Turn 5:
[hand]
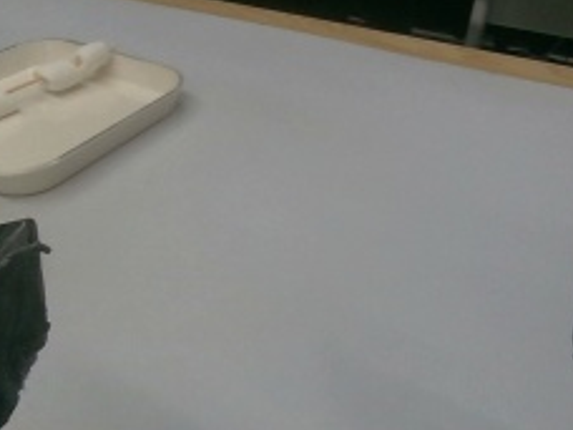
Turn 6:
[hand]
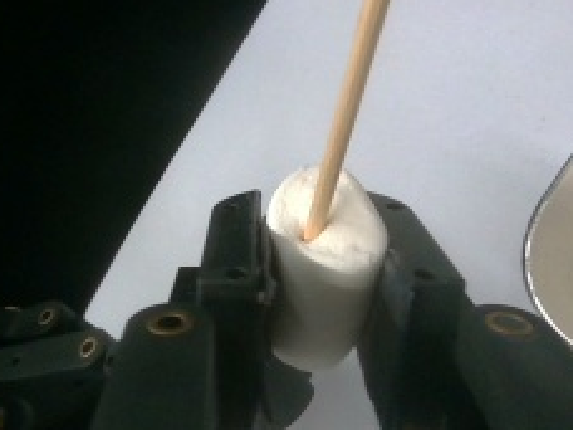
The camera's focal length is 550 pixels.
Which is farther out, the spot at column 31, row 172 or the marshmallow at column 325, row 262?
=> spot at column 31, row 172
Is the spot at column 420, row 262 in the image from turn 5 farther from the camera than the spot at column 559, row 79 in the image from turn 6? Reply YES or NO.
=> YES
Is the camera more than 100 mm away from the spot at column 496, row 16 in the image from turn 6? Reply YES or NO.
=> YES
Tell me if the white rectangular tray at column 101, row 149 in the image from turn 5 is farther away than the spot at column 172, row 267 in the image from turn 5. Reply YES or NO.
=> YES
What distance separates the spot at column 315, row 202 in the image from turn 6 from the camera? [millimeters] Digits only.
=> 88
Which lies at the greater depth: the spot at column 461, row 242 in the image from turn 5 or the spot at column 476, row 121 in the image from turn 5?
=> spot at column 476, row 121 in the image from turn 5
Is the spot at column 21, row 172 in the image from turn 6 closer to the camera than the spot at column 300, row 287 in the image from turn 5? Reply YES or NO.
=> NO
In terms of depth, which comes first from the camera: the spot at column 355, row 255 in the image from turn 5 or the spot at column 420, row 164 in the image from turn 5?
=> spot at column 355, row 255 in the image from turn 5
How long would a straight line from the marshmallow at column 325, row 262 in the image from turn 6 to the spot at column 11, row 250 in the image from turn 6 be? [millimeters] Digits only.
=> 1013
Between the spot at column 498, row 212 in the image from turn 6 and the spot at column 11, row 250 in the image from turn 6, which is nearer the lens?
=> spot at column 498, row 212 in the image from turn 6
